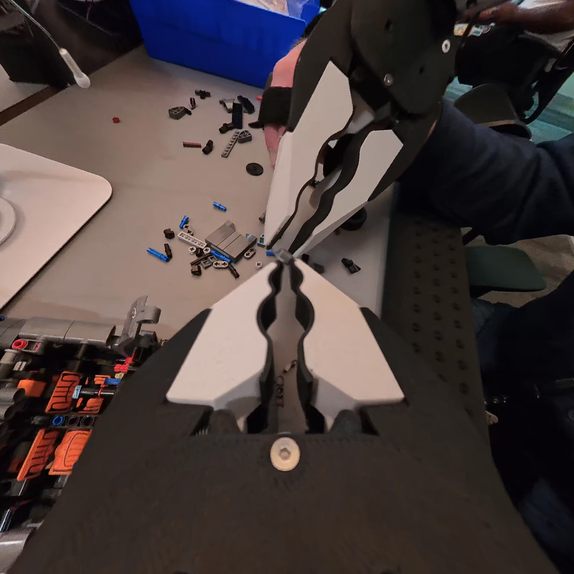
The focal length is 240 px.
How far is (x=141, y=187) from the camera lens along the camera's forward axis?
0.288 metres

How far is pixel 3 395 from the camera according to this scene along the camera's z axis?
0.125m

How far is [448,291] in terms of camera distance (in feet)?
0.876

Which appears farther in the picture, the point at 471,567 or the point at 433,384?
the point at 433,384

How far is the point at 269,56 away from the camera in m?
0.398

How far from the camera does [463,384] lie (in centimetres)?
21.7

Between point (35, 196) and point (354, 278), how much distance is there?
0.353 metres

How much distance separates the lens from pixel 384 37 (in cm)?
12.8

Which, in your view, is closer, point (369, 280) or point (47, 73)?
point (369, 280)

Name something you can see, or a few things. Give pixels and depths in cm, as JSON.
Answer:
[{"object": "desk", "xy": [130, 192], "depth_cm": 28.2}, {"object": "pale rounded plate", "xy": [46, 201], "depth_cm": 25.2}]

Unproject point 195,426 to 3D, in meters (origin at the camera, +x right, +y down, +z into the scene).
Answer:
(-0.022, 0.033, 0.058)

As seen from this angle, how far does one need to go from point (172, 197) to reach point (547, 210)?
45.6 centimetres

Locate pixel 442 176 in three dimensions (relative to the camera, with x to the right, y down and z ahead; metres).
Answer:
(0.181, -0.128, 0.280)

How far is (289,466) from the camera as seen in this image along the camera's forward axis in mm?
50

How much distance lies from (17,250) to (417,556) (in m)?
0.336

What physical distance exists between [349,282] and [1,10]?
515 millimetres

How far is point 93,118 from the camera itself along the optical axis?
1.082 ft

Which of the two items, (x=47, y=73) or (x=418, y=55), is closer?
(x=418, y=55)
